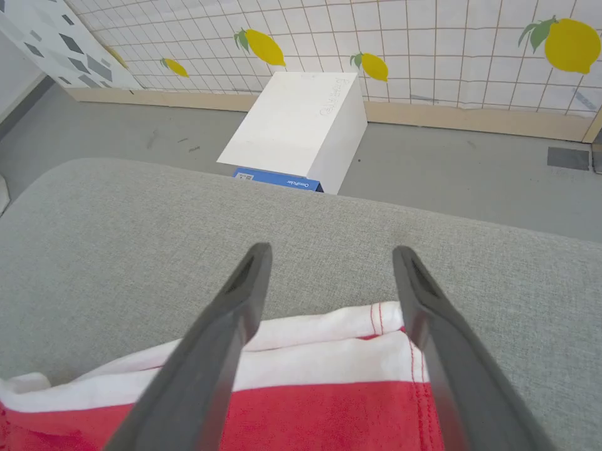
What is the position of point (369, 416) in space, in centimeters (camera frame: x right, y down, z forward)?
(3.4, 9.6, 15.2)

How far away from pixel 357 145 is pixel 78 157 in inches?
40.67

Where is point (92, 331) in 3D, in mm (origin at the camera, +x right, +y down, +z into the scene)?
(-165, 84, 251)

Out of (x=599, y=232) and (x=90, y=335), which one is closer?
(x=90, y=335)

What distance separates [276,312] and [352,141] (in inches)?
22.82

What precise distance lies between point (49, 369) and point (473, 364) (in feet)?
1.006

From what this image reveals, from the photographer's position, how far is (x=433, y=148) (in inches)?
26.70

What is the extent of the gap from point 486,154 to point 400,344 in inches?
23.94

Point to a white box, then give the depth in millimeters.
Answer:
[295,125], 638 millimeters

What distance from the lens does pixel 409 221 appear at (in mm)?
226

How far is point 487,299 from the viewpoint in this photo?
17.7cm

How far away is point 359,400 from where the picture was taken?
6.18 inches

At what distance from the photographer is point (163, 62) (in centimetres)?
89.7

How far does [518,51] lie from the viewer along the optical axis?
19.05 inches

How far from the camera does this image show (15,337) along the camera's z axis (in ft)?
0.910

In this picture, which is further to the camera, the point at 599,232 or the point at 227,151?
the point at 227,151

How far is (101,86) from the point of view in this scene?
1.157 meters

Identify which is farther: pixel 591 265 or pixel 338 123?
pixel 338 123
